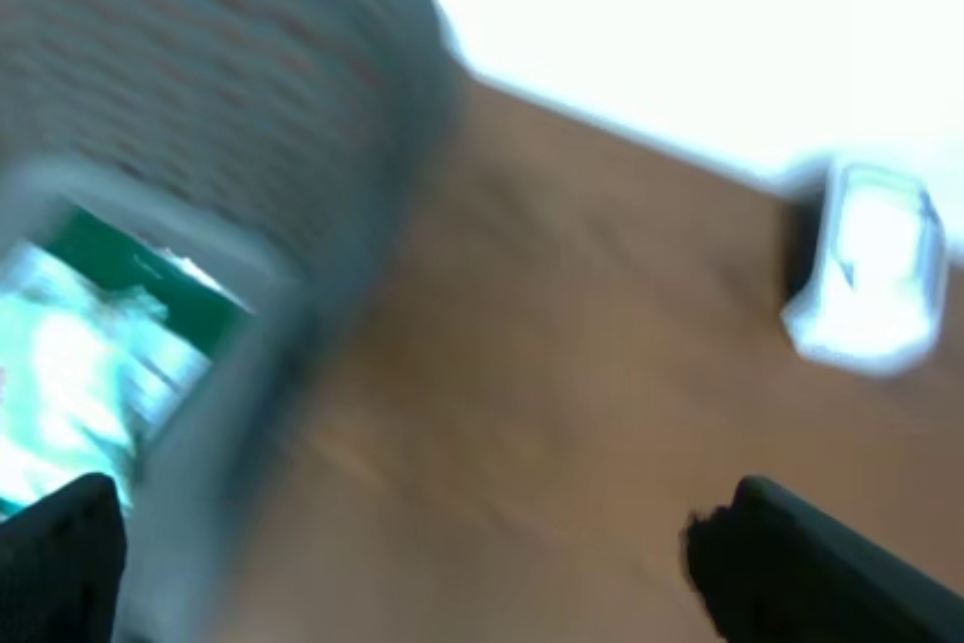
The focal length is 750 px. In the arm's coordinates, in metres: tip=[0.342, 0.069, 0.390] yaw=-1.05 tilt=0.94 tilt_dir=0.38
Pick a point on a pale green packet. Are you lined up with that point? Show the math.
Pale green packet: pixel (100, 323)
Where the gripper would land if lowered vertically: (285, 606)
Offset right in the picture ~ -0.122 m
Offset up in the picture ~ 0.147 m
Picture right, in the arm's axes = (cos(yaw), sin(yaw)) = (cos(-1.05), sin(-1.05)) = (0.498, -0.867)
Picture up, in the arm's axes = (-sin(yaw), cos(yaw)) = (0.867, 0.498)
Move = offset right * picture right + offset up * picture up = -0.122 * (0.498, -0.867) + 0.147 * (0.867, 0.498) = (0.067, 0.179) m
Target = tip + move = (0.342, 0.069) + (0.067, 0.179) = (0.409, 0.248) m
Distance to move = sqrt(0.067**2 + 0.179**2) = 0.191 m
Lined up (within 0.02 m)? 0.191 >= 0.02, so no
